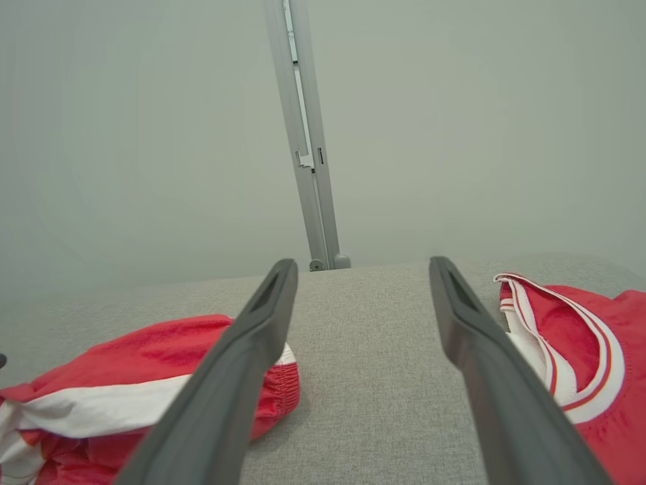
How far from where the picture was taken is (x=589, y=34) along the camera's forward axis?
52.6cm

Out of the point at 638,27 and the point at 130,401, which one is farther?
the point at 638,27

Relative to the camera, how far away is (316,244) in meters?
0.732

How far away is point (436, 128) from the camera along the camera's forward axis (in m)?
0.615

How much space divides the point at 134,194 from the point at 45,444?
0.585 m

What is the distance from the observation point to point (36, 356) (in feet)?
1.292

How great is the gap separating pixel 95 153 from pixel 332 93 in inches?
19.78

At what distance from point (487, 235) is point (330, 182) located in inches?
13.82

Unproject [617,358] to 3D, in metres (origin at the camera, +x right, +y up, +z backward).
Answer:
(0.228, -0.090, -0.233)

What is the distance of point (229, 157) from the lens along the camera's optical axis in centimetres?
67.7

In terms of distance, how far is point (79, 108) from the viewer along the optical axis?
2.216 feet

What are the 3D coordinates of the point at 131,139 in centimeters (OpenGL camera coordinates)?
(-38.0, 20.6, -68.6)

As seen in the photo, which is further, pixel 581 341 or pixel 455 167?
pixel 455 167

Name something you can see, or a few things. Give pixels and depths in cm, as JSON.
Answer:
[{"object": "garment", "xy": [123, 377], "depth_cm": 23.1}]

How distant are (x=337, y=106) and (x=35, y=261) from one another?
2.619ft

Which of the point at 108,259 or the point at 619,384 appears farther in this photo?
the point at 108,259

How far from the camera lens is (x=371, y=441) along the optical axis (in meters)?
0.236

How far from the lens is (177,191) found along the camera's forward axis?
718 millimetres
